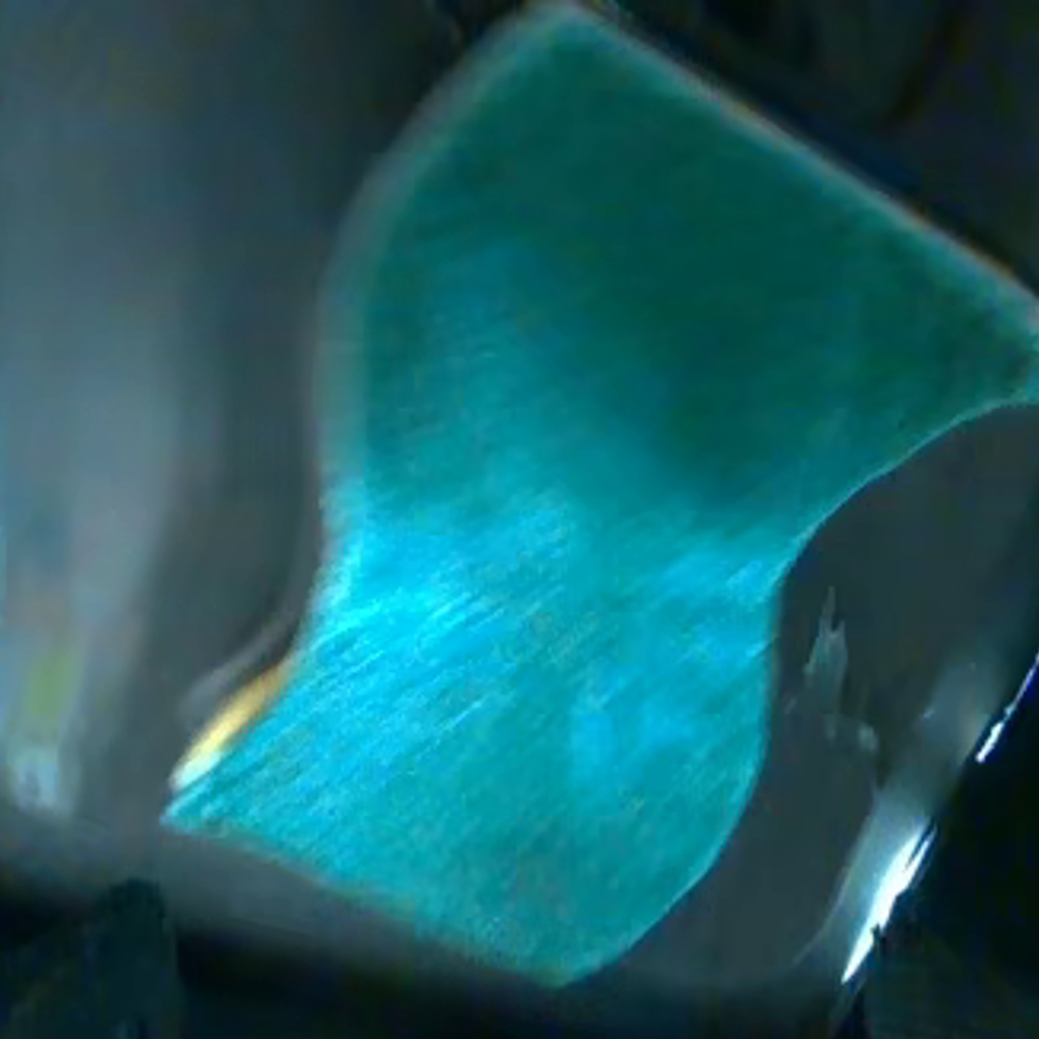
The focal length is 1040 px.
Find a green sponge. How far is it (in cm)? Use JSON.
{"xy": [661, 333], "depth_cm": 11.4}
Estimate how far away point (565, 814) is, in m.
0.145
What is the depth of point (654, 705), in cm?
13.7
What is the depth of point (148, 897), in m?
0.197
